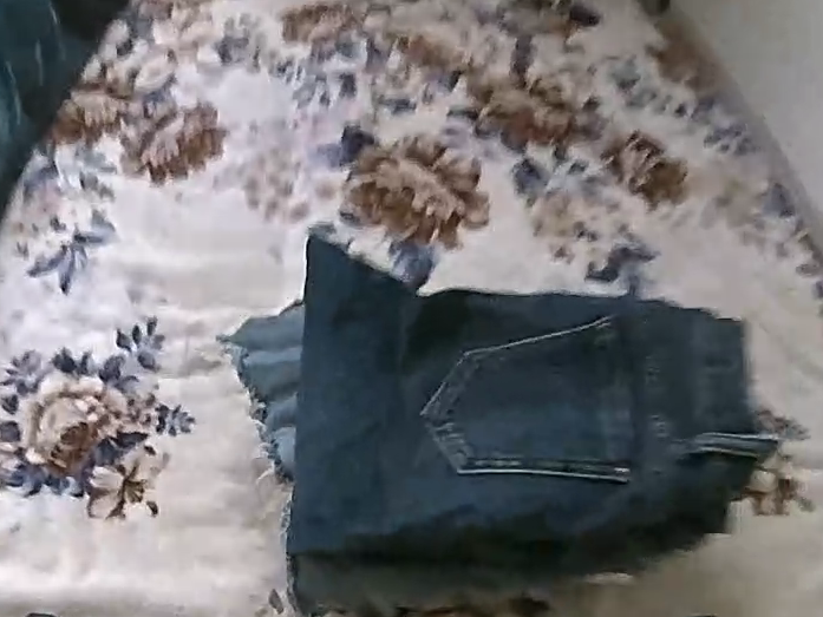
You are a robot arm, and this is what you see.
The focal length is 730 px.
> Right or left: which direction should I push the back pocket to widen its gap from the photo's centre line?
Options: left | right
right
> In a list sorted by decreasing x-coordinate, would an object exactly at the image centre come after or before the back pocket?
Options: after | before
after
